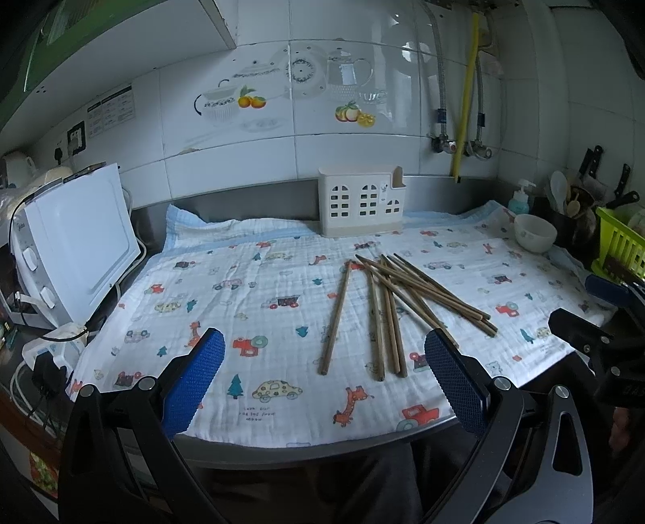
Q: Work out how far the spot at pixel (x=157, y=304) is from the camera's viewpoint.
A: 34.7 centimetres
Q: Work out how far the spot at pixel (x=514, y=171) is from the camera's viewpoint.
A: 57.4 centimetres
Q: Work out how far the spot at pixel (x=400, y=53) is from the camera's viewpoint.
A: 44.6 centimetres
Q: Work out how far the spot at pixel (x=182, y=425) is from the camera's viewpoint.
A: 6.0 centimetres
Q: Work out how far the spot at pixel (x=316, y=368) is from the camera's viewpoint.
A: 25.6 centimetres
Q: Work out how far the spot at pixel (x=233, y=93) is from the camera's viewpoint.
A: 44.5 centimetres
